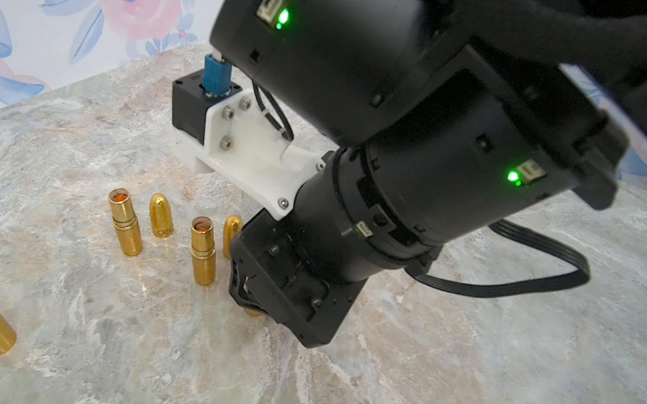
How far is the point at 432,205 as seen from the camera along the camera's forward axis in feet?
0.464

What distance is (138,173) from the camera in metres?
0.367

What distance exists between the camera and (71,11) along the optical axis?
0.451m

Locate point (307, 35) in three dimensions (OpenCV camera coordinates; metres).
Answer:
(-0.006, -0.043, 0.104)

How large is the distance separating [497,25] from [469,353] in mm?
256

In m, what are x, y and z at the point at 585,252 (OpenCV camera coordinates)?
(0.248, 0.048, 0.411)

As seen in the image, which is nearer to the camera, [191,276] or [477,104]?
[477,104]

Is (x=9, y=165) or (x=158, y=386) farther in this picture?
(x=9, y=165)

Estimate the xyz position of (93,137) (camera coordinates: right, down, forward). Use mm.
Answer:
(-277, -74, 394)

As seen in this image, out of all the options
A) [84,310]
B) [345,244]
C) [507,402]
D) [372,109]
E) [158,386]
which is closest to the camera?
[372,109]

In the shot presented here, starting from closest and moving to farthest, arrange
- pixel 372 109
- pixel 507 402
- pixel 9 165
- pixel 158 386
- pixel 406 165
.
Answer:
1. pixel 372 109
2. pixel 406 165
3. pixel 158 386
4. pixel 507 402
5. pixel 9 165

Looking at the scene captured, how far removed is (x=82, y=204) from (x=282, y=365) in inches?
9.57

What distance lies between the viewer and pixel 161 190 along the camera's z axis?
1.172 feet

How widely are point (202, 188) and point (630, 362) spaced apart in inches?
15.21

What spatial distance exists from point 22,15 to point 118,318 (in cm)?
40.8

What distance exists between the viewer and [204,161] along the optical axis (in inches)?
7.67

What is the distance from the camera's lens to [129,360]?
0.232m

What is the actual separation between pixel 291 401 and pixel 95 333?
150 mm

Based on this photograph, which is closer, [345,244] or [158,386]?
[345,244]

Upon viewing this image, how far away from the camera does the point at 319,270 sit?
18.8 cm

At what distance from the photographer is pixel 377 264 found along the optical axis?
0.555ft

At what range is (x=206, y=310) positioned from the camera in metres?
0.273

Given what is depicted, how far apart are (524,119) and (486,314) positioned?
0.249 meters
